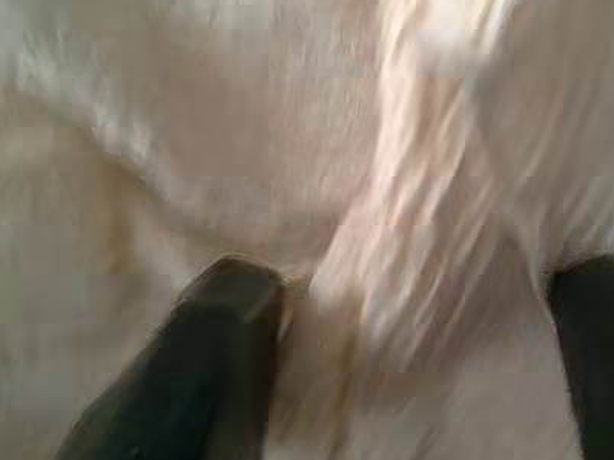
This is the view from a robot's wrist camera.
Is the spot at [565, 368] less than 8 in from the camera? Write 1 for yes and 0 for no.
1
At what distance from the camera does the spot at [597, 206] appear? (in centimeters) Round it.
Around 9 cm
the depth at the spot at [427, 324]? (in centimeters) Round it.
Around 9 cm
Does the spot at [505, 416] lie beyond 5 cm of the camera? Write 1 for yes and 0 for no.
1
